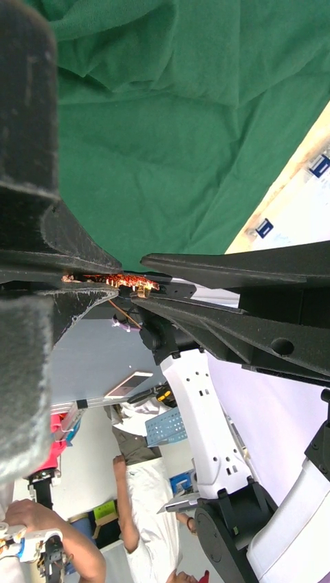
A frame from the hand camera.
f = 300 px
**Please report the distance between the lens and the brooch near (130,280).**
142 mm

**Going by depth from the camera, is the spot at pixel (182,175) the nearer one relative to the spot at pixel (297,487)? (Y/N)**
N

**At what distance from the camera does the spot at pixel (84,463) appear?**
2264 mm

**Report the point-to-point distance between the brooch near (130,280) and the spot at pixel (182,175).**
294 mm

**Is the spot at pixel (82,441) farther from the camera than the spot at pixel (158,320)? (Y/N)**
Y

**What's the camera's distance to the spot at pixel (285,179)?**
462 mm

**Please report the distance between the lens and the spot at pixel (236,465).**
396 mm

